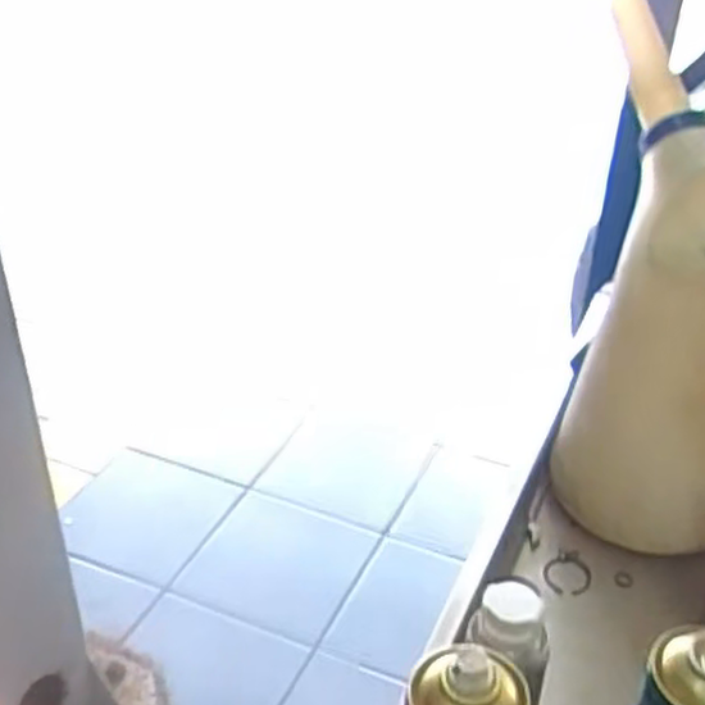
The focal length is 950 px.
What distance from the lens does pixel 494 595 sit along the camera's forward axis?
1.887 ft

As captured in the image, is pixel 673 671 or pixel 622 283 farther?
pixel 622 283

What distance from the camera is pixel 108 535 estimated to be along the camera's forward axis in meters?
1.808

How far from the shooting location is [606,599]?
0.738 m

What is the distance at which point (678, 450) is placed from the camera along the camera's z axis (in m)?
0.706

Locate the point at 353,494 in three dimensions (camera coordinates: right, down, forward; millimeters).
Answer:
(1, 359, 2395)

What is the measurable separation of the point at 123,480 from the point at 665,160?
1.464 m

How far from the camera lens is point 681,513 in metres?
0.738

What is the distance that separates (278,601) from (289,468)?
2.200 feet

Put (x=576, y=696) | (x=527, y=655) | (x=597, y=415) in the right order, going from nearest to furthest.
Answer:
1. (x=527, y=655)
2. (x=576, y=696)
3. (x=597, y=415)

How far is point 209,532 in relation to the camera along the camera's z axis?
1847 millimetres

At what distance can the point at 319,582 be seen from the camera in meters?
1.779

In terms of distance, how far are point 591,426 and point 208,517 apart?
4.118 ft

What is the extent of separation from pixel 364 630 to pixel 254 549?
0.918 feet

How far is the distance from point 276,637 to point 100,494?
480mm

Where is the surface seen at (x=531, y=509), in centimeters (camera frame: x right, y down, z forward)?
(15.3, 13.4, 80.3)

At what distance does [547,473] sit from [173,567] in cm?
113.7

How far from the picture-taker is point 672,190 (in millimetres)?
679

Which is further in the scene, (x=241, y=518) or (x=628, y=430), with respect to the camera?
(x=241, y=518)

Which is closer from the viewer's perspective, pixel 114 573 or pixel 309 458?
pixel 114 573

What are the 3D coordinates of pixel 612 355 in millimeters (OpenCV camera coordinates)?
(199, 3, 721)

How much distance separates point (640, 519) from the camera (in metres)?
0.759

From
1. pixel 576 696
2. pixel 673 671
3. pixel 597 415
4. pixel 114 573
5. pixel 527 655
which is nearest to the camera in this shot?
pixel 673 671
